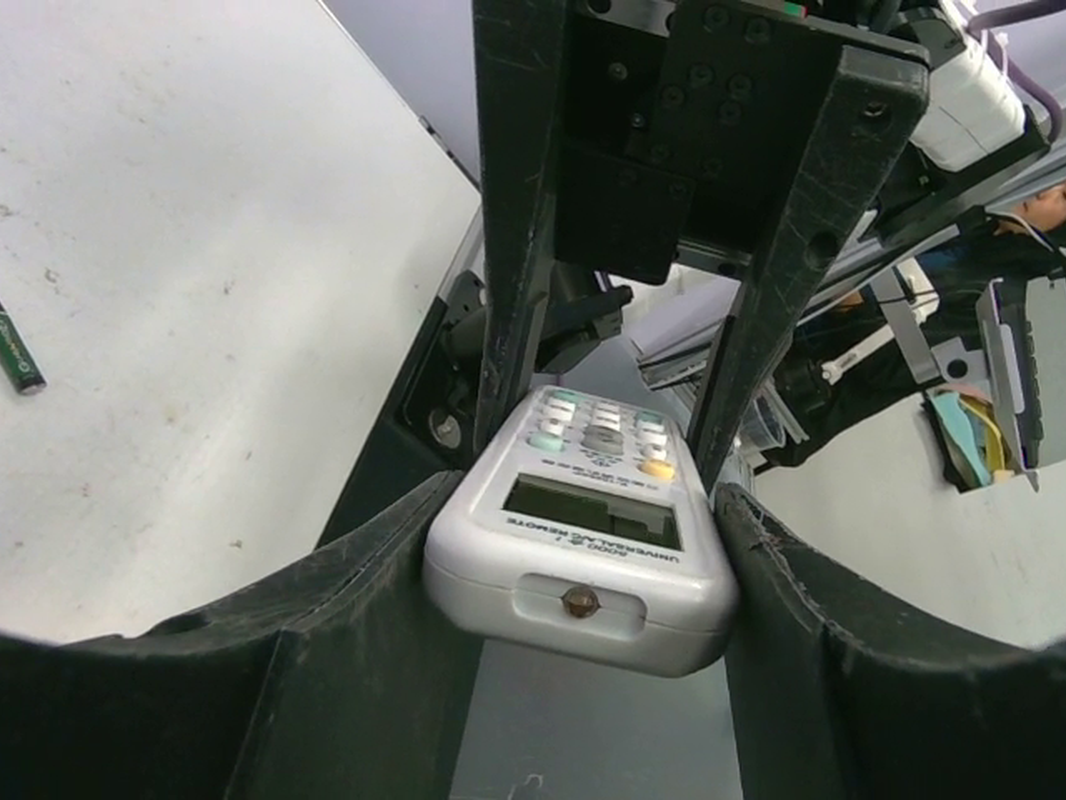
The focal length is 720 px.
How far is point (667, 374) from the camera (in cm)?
92.0
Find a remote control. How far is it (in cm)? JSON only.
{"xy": [575, 550], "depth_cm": 10.5}
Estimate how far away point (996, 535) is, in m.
2.430
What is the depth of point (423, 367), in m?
0.526
